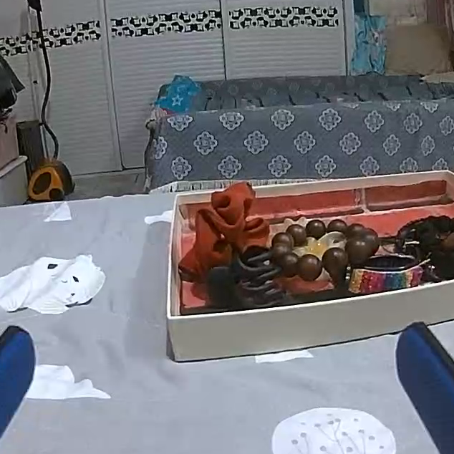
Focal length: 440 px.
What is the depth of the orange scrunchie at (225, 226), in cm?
33.2
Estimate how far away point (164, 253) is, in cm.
41.4
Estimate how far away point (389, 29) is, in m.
3.364
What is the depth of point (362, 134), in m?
1.576
